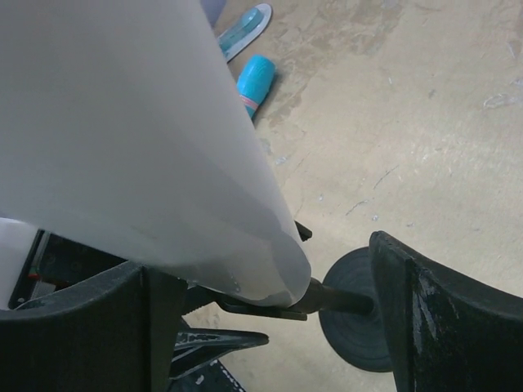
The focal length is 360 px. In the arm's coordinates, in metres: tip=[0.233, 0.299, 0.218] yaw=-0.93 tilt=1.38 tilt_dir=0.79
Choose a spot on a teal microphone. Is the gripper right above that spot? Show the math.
Teal microphone: pixel (255, 81)
Spot straight below the gripper: (432, 300)
Error right in the picture ≈ -0.168 m
Error up in the picture ≈ 0.302 m
Picture right, in the arm's axes = (cos(yaw), sin(yaw)) = (cos(-0.93), sin(-0.93)) = (0.598, -0.802)
Picture up, in the arm's axes = (-sin(yaw), cos(yaw)) = (0.802, 0.598)
Move = error right × picture right + error up × picture up = -0.168 × (0.598, -0.802) + 0.302 × (0.802, 0.598) = (0.142, 0.315) m
Target = tip + move = (0.233, 0.299) + (0.142, 0.315) = (0.375, 0.614) m
Length of the move = √(0.142² + 0.315²) = 0.346 m
Lined up (within 0.02 m)? 0.346 ≥ 0.02, so no
